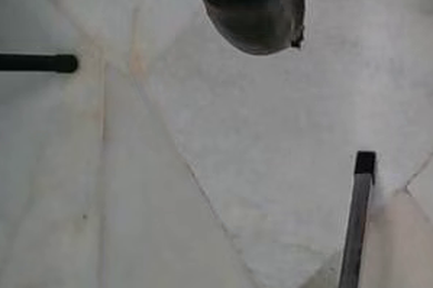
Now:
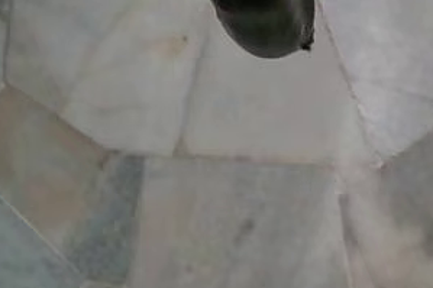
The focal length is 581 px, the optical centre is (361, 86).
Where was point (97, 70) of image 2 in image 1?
[18, 253]
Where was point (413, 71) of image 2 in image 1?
[287, 223]
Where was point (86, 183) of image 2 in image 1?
out of view
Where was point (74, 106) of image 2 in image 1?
[5, 287]
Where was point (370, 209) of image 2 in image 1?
out of view
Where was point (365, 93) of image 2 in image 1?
[249, 247]
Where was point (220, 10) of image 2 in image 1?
on the gripper
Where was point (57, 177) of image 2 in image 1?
out of view
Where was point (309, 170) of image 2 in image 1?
out of view
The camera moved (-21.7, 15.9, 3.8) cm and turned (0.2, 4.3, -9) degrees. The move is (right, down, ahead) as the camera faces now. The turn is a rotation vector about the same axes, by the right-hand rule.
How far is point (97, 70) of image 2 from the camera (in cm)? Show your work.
Match in image 1: (18, 253)
Lens distortion: small
Corrected for the turn = (18, 253) rotated by (-0.2, -4.3, 9) degrees = (-68, 202)
Shift in x = -68 - 97 = -165 px
Pixels from centre = -68 - 361 = -429 px
Depth = (focal length * move right - pixels from centre * move ahead) / shift = (581 * (-21.7) - (-429) * 3.8) / (-165) = (-12607.7 - (-1630.2)) / (-165) = -10977.5 / (-165) = 66.5 cm
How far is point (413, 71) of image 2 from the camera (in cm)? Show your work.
Match in image 1: (287, 223)
Lens distortion: small
Corrected for the turn = (287, 223) rotated by (-0.2, -4.3, 9) degrees = (221, 210)
Shift in x = 221 - 413 = -192 px
Pixels from centre = 221 - 361 = -140 px
Depth = (focal length * move right - pixels from centre * move ahead) / shift = (581 * (-21.7) - (-140) * 3.8) / (-192) = (-12607.7 - (-532)) / (-192) = -12075.7 / (-192) = 62.9 cm
